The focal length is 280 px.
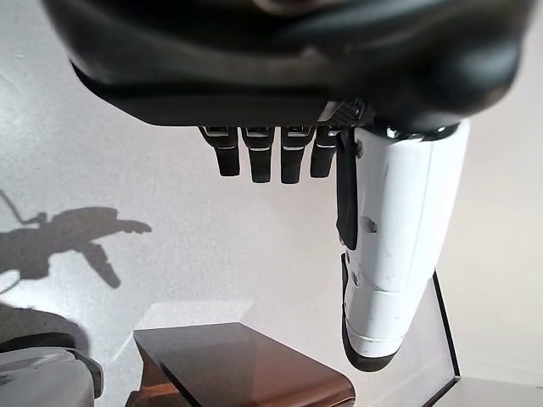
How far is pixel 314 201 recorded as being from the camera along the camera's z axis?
3.634ft

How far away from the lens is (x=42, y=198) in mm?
546

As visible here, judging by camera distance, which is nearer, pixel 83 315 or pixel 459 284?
pixel 83 315

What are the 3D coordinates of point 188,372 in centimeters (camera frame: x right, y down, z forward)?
(-13.8, 25.9, 41.8)

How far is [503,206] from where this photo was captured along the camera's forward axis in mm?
1318

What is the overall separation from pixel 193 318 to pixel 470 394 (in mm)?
1384

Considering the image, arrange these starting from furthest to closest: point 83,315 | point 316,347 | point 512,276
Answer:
point 512,276
point 316,347
point 83,315

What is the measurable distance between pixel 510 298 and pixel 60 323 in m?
1.717

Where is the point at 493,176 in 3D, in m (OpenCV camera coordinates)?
(1.024, -0.114, 1.341)

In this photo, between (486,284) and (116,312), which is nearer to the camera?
(116,312)

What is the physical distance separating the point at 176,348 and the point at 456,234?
1.523 metres

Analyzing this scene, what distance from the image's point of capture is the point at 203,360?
47.0 centimetres

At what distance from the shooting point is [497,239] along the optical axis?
4.439 ft

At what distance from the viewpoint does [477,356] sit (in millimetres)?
1423

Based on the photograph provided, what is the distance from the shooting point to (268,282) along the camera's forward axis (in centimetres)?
86.5

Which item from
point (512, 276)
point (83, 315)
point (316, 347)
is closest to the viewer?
point (83, 315)

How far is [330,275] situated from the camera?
105.8 cm

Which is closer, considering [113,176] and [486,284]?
[113,176]

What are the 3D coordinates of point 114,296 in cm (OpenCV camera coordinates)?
(-35.0, 20.2, 58.4)

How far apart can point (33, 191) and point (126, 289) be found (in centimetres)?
26.6

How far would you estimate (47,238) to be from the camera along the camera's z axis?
0.535 metres

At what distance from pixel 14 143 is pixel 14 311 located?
316mm

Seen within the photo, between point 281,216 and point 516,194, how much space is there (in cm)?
111.1
